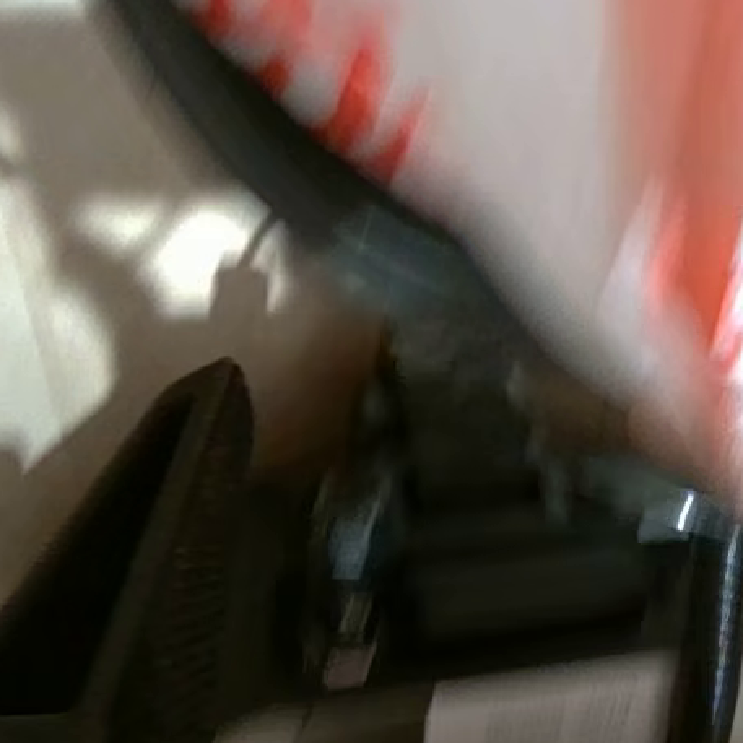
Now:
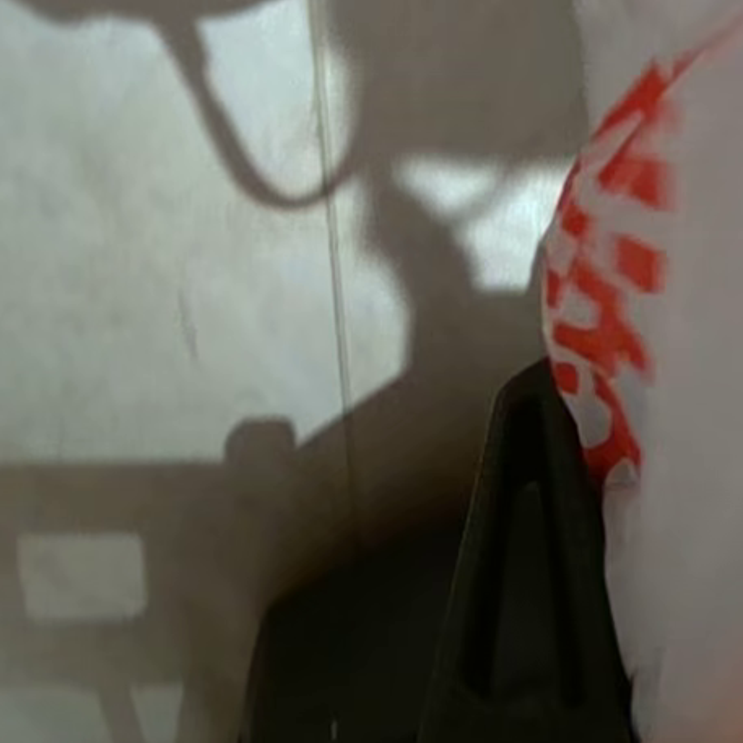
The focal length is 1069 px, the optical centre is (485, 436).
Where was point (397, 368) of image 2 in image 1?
[104, 389]
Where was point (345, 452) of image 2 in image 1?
[69, 470]
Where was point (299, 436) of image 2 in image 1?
[26, 461]
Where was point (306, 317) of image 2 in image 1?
[13, 351]
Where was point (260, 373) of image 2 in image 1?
out of view
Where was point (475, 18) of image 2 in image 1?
[119, 85]
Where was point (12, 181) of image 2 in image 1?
out of view
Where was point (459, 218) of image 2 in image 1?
[135, 255]
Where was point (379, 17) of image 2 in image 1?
[34, 88]
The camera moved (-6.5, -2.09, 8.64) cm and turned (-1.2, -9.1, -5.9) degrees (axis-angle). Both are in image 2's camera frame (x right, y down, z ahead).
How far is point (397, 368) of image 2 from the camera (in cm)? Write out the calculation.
Same point in image 1: (104, 389)
Lens distortion: small
Without the rotation = (104, 389) rotated by (1.2, 9.1, 5.9) degrees = (293, 340)
Disparity in x = 293 - 397 = -104 px
Pixels from centre = 293 - 485 = -192 px
Depth = (focal length * move right - pixels from centre * move ahead) / disparity = (1069 * (-6.5) - (-192) * 8.64) / (-104) = (-6948.5 - (-1658.88)) / (-104) = -5289.62 / (-104) = 50.9 cm
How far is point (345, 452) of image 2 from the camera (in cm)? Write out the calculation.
Same point in image 1: (69, 470)
Lens distortion: small
Without the rotation = (69, 470) rotated by (1.2, 9.1, 5.9) degrees = (254, 414)
Disparity in x = 254 - 345 = -91 px
Pixels from centre = 254 - 485 = -231 px
Depth = (focal length * move right - pixels from centre * move ahead) / disparity = (1069 * (-6.5) - (-231) * 8.64) / (-91) = (-6948.5 - (-1995.84)) / (-91) = -4952.66 / (-91) = 54.4 cm
